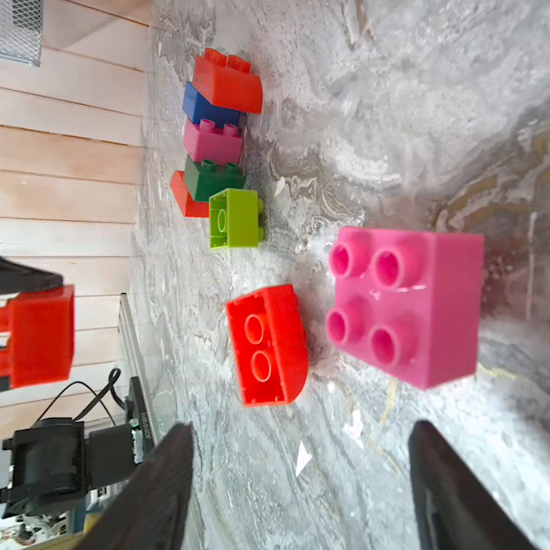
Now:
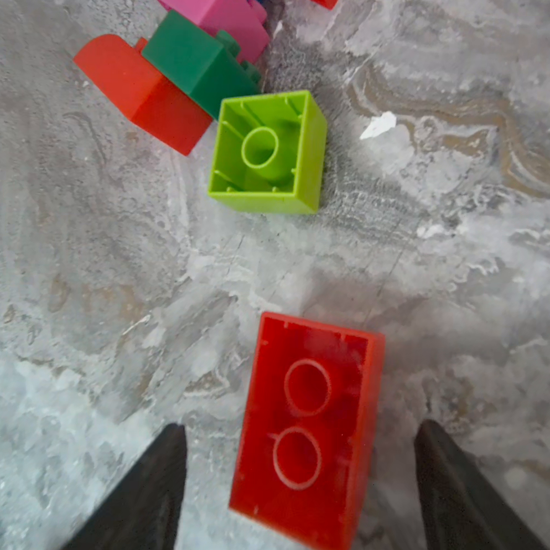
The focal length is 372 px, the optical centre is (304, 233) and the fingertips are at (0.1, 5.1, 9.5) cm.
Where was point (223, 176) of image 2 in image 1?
[213, 238]
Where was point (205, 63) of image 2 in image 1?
[195, 183]
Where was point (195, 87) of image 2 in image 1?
[194, 197]
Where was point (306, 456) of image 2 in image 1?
[265, 365]
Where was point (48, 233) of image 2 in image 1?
[195, 269]
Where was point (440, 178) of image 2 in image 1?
[300, 216]
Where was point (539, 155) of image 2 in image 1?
[331, 193]
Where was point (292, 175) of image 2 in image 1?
[227, 234]
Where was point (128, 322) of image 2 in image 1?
[219, 313]
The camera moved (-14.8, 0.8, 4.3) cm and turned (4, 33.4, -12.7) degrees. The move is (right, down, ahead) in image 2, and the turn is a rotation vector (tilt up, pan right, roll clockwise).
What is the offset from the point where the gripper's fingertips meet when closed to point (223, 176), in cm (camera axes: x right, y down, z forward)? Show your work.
Same point in image 1: (213, 238)
Lens distortion: small
Without the rotation = (213, 238) rotated by (-4, -33.4, 12.7) degrees = (-97, 212)
Parallax in x = -97 − 223 = -320 px
Pixels from centre = -97 − 304 = -401 px
Depth = (focal length × move right − pixels from centre × move ahead) / parallax = (372 × (-14.8) − (-401) × 4.3) / (-320) = (-5505.6 − (-1724.3)) / (-320) = -3781.3 / (-320) = 11.8 cm
Right of the camera = (x − centre x) × depth / focal length = (223 − 304) × 11.8 / 372 = -2.6 cm
Down from the camera = (y − centre y) × depth / focal length = (176 − 233) × 11.8 / 372 = -1.8 cm
From the fingertips = (right, down, depth) − fingertips = (-2.6, -1.8, 11.8) − (0.1, 5.1, 9.5) = (-2.7, -6.9, 2.3) cm
Between the fingers? no
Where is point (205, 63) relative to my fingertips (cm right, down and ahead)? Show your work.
Same point in image 1: (195, 183)
Lens distortion: small
Without the rotation = (195, 183) rotated by (-4, -33.4, 12.7) degrees = (-107, 128)
Parallax in x = -107 − 205 = -312 px
Pixels from centre = -107 − 304 = -411 px
Depth = (focal length × move right − pixels from centre × move ahead) / parallax = (372 × (-14.8) − (-411) × 4.3) / (-312) = (-5505.6 − (-1767.3)) / (-312) = -3738.3 / (-312) = 12.0 cm
Right of the camera ≈ -3.2 cm
Down from the camera ≈ -5.1 cm
From the fingertips = (right, down, depth) − fingertips = (-3.2, -5.1, 12.0) − (0.1, 5.1, 9.5) = (-3.3, -10.2, 2.5) cm
Between the fingers? no
